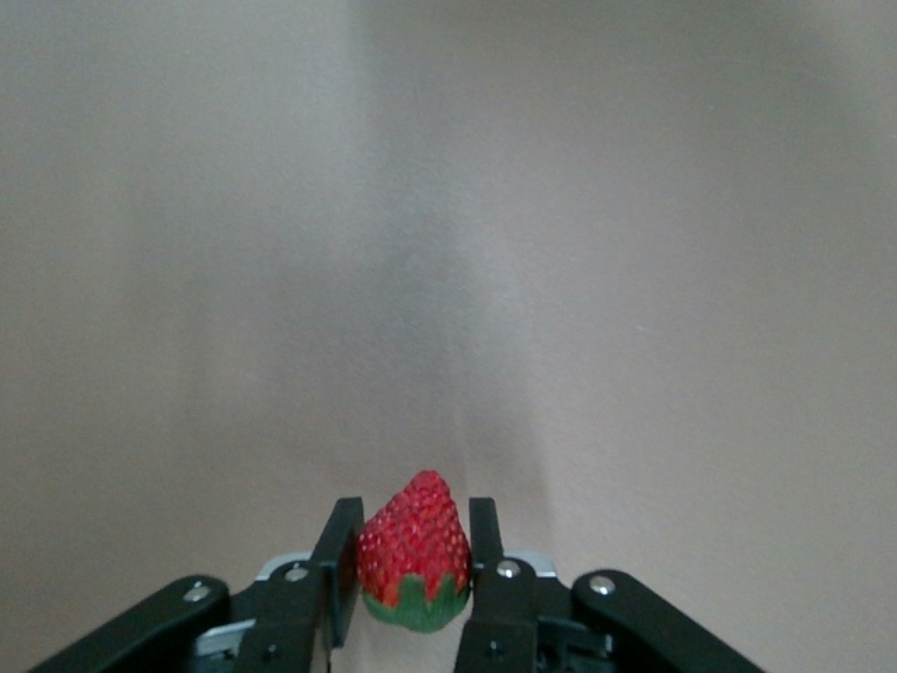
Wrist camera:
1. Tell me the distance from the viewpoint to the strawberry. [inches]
5.3 in
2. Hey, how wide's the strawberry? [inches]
1.1 in
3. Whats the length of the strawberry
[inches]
1.6 in
